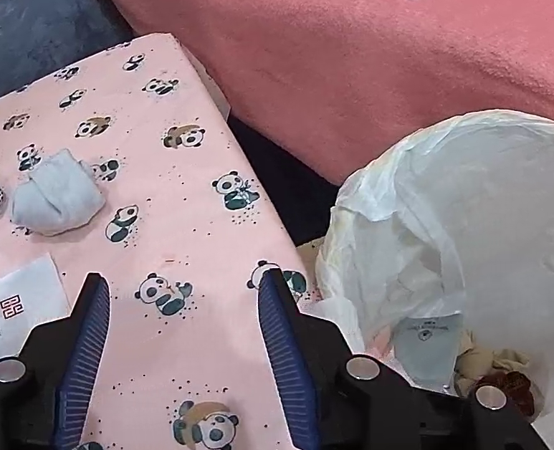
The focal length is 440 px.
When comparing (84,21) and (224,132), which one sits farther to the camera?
(84,21)

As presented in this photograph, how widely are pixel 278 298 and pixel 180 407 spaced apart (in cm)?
14.3

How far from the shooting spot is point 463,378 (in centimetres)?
39.5

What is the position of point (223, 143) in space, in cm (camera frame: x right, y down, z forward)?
(-4.1, -6.3, 34.0)

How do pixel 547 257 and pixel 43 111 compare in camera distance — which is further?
pixel 43 111

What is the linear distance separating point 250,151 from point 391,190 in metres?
0.400

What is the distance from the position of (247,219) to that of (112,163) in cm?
13.5

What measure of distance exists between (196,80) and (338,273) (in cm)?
25.8

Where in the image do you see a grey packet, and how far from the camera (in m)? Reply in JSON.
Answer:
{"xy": [423, 342], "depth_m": 0.412}

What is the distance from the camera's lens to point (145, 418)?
0.718 ft

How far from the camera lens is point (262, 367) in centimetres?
22.9

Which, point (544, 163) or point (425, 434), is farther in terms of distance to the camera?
point (544, 163)

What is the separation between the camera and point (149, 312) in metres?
0.259

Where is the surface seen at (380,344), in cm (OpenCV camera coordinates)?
(10.1, 11.2, 40.4)

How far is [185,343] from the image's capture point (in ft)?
0.800

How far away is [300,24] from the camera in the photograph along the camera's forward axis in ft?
1.347

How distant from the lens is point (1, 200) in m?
0.337

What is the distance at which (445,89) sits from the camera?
0.353 meters
